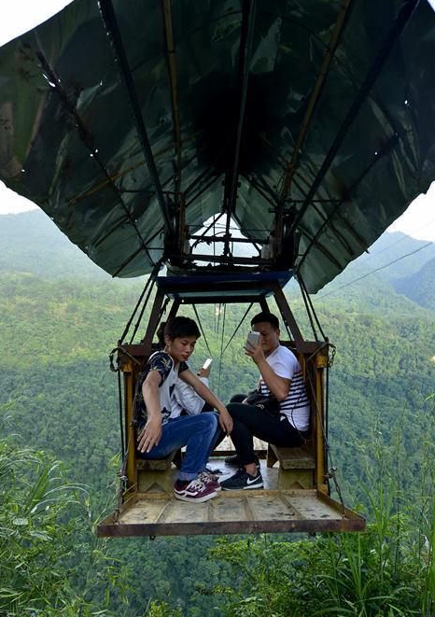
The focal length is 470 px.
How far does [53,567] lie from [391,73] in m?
4.07

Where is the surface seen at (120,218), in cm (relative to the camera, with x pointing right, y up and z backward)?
(-75, 68, -366)

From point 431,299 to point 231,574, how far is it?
5754cm

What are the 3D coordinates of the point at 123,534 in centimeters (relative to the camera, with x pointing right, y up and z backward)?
(-45, -109, -217)

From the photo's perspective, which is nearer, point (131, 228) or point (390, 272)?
point (131, 228)

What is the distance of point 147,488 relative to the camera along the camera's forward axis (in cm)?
276

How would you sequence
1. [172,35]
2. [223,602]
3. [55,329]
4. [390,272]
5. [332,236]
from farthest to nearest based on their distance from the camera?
[390,272] → [55,329] → [223,602] → [332,236] → [172,35]

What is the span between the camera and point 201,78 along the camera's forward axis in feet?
9.57

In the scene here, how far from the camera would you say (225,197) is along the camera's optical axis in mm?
4754

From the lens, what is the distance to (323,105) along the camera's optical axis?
2.85 metres

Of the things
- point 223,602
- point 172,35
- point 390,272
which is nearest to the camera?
point 172,35

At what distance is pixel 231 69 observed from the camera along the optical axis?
116 inches

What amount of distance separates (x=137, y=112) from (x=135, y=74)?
398 millimetres

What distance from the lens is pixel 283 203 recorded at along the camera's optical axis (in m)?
3.43

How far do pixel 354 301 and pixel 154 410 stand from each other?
5220 cm

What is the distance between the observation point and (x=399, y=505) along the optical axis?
12.4ft

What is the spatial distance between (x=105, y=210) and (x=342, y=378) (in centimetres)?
2704

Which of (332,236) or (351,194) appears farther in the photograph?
(332,236)

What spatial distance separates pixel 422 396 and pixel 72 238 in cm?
278

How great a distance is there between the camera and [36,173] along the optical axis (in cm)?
249

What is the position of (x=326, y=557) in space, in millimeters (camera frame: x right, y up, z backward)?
(943, -2164, -3876)

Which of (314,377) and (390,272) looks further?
(390,272)

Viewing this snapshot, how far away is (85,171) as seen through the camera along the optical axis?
2829 mm
